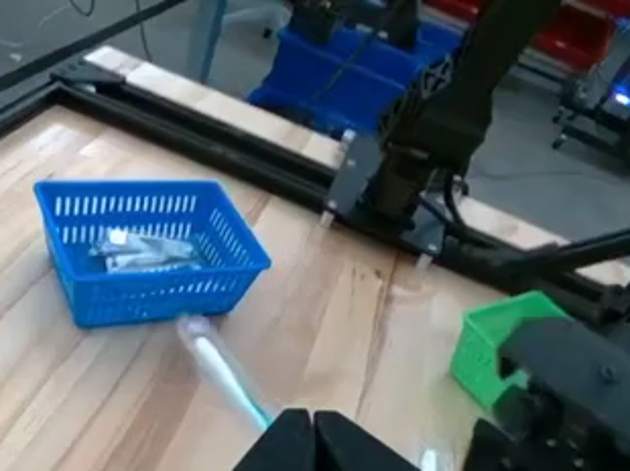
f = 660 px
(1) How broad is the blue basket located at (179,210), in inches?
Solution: 6.2 inches
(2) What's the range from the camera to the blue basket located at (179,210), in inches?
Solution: 21.7 inches
